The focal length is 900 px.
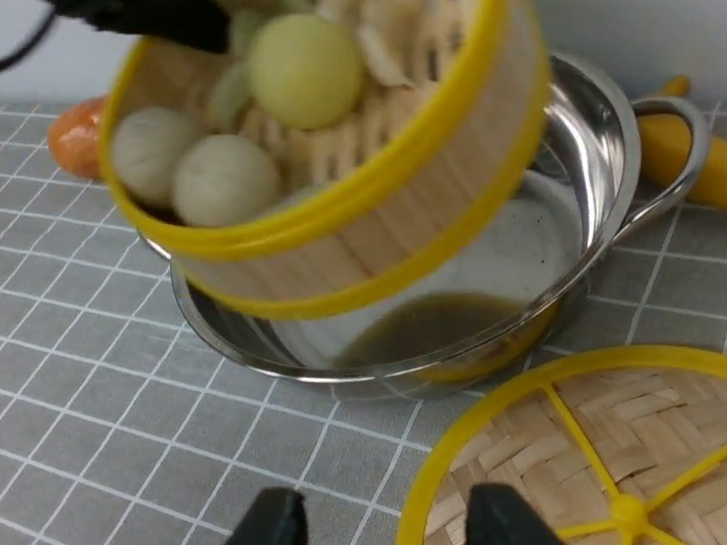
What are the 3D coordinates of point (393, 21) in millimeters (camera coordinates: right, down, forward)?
(13, -109, 400)

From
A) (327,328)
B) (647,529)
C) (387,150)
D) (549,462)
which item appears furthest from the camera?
(327,328)

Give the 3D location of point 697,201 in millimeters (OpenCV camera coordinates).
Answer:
(195, -41, 535)

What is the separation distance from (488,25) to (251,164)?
120mm

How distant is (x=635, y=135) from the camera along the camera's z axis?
48.9cm

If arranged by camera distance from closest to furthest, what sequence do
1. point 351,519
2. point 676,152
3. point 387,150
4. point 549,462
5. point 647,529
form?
1. point 387,150
2. point 647,529
3. point 549,462
4. point 351,519
5. point 676,152

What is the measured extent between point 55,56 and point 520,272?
1.709 feet

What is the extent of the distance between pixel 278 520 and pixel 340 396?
0.41 m

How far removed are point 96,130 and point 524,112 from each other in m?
0.44

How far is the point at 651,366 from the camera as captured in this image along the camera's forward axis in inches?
17.81

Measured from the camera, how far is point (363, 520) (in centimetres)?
46.6

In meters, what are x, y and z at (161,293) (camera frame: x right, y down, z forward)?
(-0.143, 0.015, 0.637)

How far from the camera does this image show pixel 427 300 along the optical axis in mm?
547

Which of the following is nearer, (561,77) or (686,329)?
(686,329)

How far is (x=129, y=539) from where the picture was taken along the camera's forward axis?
0.50 meters

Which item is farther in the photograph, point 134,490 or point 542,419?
point 134,490

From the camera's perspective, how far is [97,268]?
680mm

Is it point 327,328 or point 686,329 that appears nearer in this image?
point 686,329

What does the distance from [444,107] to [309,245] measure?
7.4cm

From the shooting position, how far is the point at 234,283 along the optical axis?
39.5cm

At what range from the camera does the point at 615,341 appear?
1.608ft

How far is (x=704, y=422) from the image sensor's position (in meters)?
0.41

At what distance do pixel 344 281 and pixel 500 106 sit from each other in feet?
0.31
